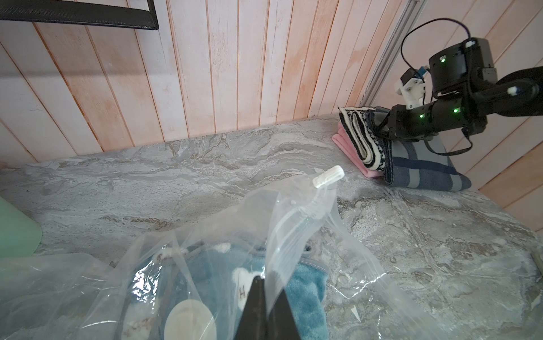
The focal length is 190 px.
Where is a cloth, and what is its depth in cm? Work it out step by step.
Location: (353, 117)
Opposite edges: (356, 107), (369, 169)
Size in the image = sqrt((369 - 356)^2 + (169 - 107)^2) = 63 px
Actual size: about 16.7 cm
Depth = focal length * actual size / size in the image = 190 * 16.7 / 63 = 50.4 cm
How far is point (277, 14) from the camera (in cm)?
44.4
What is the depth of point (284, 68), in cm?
53.5
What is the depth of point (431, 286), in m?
0.33
